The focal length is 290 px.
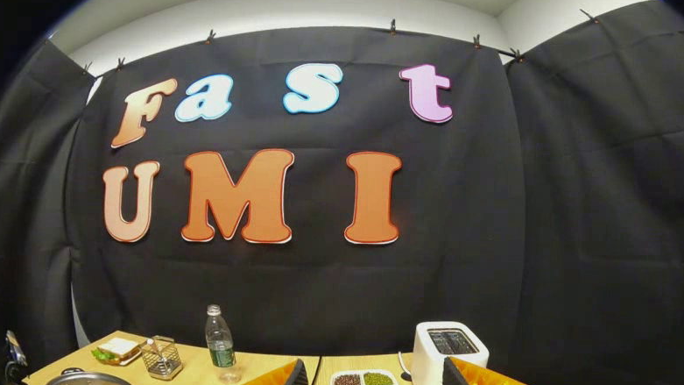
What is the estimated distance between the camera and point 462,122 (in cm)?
91.2

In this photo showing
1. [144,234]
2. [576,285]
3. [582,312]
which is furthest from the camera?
[144,234]

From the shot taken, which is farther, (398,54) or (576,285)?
(398,54)

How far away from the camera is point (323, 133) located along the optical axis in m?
0.865

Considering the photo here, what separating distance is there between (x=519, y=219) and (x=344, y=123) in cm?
71.4

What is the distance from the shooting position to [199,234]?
2.606ft

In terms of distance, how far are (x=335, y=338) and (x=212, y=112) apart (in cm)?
95.8

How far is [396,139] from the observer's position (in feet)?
2.887

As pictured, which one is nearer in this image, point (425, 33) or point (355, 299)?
point (355, 299)

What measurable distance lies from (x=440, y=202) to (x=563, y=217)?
43.3 cm

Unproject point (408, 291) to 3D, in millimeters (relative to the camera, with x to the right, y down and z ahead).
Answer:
(206, 346, 800)

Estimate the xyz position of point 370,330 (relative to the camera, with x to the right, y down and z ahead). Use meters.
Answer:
(0.082, 0.484, 0.773)

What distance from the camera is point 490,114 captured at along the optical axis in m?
0.921

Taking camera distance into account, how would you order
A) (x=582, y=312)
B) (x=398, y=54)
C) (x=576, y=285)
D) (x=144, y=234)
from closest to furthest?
(x=582, y=312), (x=576, y=285), (x=144, y=234), (x=398, y=54)

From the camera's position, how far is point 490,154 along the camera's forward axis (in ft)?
2.923

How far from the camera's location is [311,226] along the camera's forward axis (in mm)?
820

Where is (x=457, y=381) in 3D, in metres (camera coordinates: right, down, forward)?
(0.053, 0.097, 0.093)

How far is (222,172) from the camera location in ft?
2.703

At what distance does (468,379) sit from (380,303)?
75.5cm

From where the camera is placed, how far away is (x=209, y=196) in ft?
2.662

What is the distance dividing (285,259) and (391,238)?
328 millimetres

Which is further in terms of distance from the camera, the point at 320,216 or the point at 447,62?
the point at 447,62

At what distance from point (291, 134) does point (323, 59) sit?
0.370 metres
